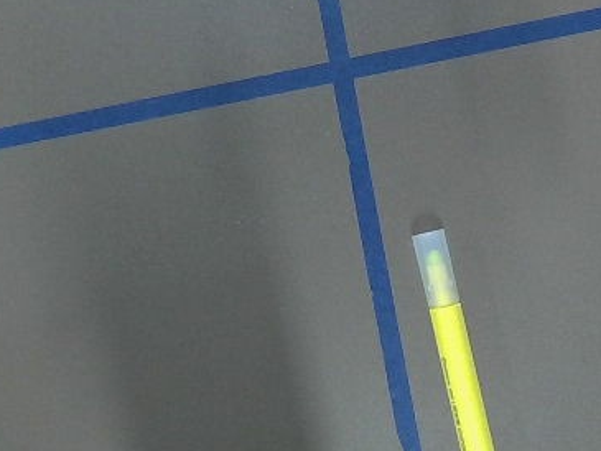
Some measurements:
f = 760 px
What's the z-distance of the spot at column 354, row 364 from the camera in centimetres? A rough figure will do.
37cm
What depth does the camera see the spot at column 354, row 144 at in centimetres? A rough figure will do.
37cm
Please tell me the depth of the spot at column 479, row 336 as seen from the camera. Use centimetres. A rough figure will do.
36cm
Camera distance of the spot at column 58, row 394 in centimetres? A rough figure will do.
39cm
